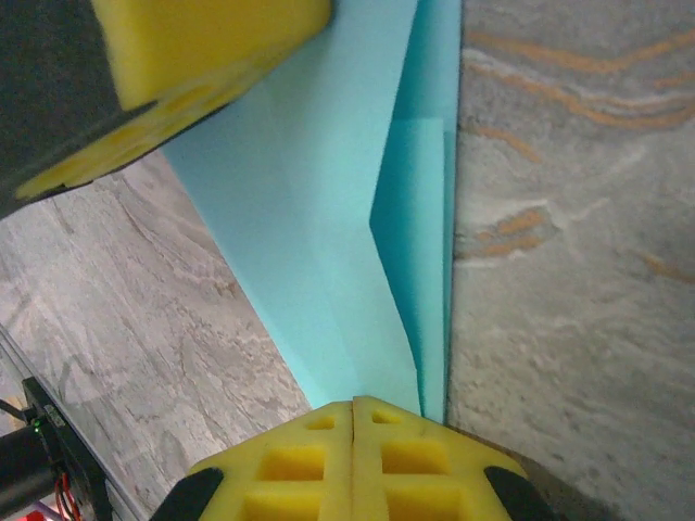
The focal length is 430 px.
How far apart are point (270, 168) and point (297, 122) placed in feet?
0.05

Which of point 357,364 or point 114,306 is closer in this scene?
point 357,364

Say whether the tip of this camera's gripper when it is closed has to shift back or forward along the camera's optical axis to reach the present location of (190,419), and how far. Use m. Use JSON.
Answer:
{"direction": "forward", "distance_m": 0.073}

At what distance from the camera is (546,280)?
0.201ft

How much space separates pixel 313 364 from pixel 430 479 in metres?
0.05

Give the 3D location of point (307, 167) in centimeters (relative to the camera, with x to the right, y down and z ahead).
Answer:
(-0.8, -1.9, 8.6)

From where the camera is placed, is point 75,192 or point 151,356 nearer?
point 151,356

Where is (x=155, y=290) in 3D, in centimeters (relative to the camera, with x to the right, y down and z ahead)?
(-7.3, 1.1, 16.1)

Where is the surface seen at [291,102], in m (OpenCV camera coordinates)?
(-0.011, -0.031, 0.083)

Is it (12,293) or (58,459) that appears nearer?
(58,459)

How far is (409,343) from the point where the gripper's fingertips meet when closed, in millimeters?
27

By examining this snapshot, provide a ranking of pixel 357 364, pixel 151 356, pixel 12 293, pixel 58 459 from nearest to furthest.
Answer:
1. pixel 357 364
2. pixel 151 356
3. pixel 58 459
4. pixel 12 293

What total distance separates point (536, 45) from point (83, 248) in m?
0.23

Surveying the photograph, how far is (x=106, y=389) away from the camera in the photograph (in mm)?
244

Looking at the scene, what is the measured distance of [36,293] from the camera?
32.3cm

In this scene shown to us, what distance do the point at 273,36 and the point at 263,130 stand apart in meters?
0.03

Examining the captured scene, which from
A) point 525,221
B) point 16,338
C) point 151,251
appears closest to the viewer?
point 525,221

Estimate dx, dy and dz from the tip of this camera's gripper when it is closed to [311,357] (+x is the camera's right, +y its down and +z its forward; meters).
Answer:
(-0.010, -0.012, 0.009)

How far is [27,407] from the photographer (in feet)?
1.42

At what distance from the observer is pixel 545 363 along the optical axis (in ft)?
0.21

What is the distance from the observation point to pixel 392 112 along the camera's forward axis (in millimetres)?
70

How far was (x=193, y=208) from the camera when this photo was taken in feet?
0.41

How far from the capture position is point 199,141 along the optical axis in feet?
0.36

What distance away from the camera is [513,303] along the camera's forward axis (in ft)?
0.21

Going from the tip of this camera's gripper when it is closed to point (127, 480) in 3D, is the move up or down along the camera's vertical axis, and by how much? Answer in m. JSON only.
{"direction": "down", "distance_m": 0.101}

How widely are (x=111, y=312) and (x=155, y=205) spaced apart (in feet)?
0.29

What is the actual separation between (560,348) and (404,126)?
42mm
